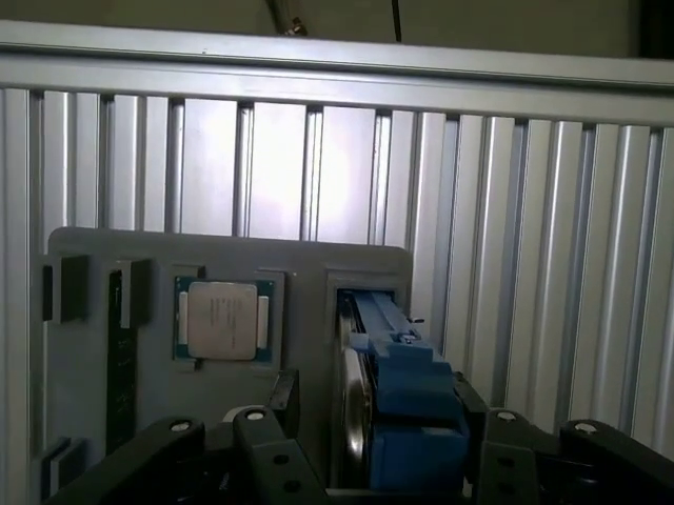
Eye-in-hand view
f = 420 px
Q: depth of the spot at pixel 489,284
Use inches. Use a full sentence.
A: From where the picture was taken, the spot at pixel 489,284 is about 9.5 in away.
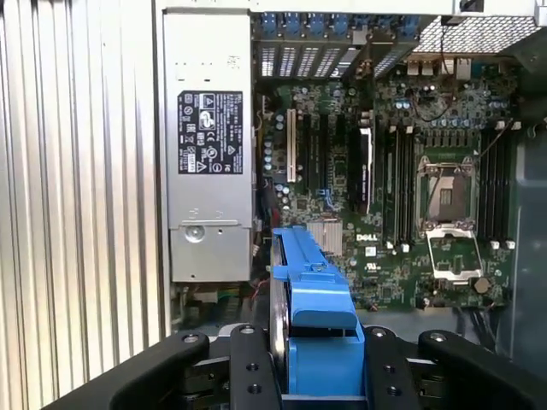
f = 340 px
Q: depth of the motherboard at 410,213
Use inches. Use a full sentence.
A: From where the picture was taken, the motherboard at 410,213 is about 16.3 in away.
